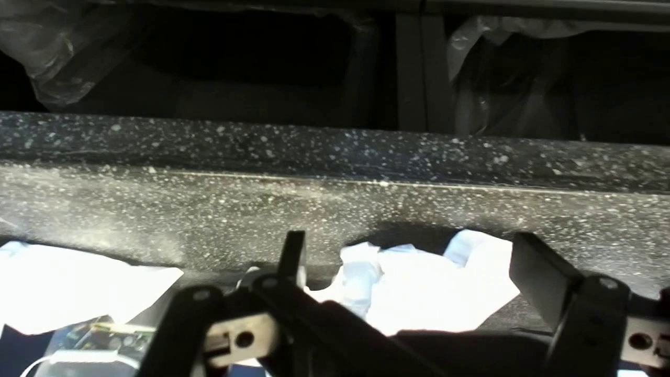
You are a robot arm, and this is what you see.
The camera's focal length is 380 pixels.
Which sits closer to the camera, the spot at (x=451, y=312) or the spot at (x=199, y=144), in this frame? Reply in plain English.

Between the spot at (x=451, y=312) and the spot at (x=199, y=144), the one closer to the camera is the spot at (x=199, y=144).

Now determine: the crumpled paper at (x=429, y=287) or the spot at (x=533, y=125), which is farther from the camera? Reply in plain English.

Of the crumpled paper at (x=429, y=287) and the spot at (x=533, y=125), the camera is farther from the spot at (x=533, y=125).

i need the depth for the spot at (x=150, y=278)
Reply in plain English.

In this image, the depth of the spot at (x=150, y=278) is roughly 35.8cm.

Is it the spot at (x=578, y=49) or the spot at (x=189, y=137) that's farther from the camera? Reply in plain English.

In terms of distance to the camera, between the spot at (x=578, y=49) and the spot at (x=189, y=137) the larger belongs to the spot at (x=578, y=49).

